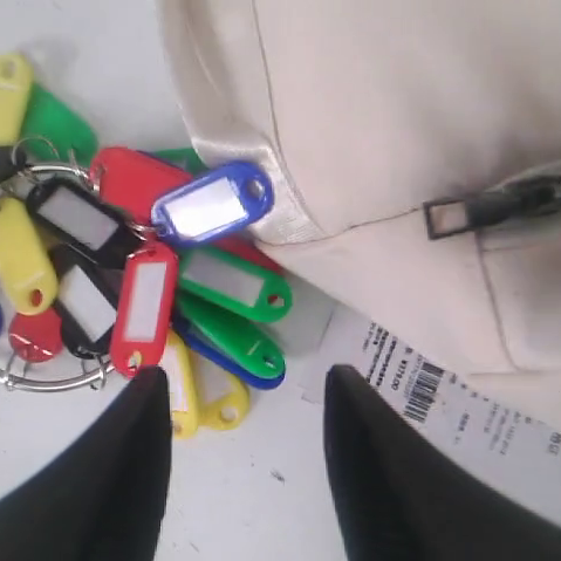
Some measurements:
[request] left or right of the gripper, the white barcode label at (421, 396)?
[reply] Right
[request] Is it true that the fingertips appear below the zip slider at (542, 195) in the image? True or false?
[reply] True
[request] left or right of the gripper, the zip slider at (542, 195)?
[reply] Right
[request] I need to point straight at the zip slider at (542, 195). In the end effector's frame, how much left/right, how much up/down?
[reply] Right: 7.3 cm; up: 3.5 cm
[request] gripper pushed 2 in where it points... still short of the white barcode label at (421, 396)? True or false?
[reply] True
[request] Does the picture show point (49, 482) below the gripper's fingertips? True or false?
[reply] True
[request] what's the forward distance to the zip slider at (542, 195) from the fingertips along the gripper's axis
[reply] 3.9 cm
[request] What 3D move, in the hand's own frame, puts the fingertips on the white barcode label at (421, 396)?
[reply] Right: 6.6 cm; down: 5.4 cm; forward: 8.3 cm
